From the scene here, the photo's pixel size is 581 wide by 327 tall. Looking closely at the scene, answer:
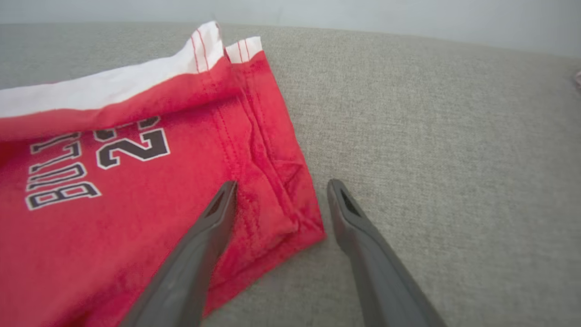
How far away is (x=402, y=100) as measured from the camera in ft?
0.409

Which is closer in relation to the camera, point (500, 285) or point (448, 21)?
point (500, 285)

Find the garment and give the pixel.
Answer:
(134,191)

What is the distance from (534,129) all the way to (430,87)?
0.054 meters

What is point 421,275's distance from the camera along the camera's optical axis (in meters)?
0.076

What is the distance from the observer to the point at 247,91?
5.44 inches

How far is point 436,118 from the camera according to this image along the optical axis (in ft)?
0.382

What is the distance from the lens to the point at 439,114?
0.118 metres

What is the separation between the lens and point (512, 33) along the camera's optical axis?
176mm

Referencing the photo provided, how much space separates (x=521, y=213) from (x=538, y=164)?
0.031m

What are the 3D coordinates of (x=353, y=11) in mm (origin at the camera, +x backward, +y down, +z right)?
(-195, -127, 52)

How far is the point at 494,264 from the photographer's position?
0.250ft

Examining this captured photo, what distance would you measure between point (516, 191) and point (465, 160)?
23mm

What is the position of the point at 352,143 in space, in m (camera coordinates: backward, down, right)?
(-0.110, -0.010, 0.030)

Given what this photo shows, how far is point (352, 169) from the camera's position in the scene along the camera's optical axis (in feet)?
0.335

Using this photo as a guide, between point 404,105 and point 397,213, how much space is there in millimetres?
64

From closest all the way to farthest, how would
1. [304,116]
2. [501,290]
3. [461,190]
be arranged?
[501,290] → [461,190] → [304,116]

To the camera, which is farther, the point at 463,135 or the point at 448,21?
the point at 448,21
